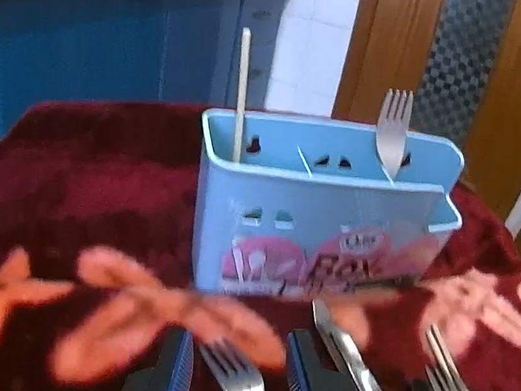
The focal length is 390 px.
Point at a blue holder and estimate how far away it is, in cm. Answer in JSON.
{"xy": [309, 213], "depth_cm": 22.0}
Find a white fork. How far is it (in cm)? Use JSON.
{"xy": [394, 116], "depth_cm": 25.1}
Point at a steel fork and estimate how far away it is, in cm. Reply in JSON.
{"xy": [239, 377], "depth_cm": 19.9}
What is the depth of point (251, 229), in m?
0.226
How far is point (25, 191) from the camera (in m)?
0.311
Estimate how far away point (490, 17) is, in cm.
105.1
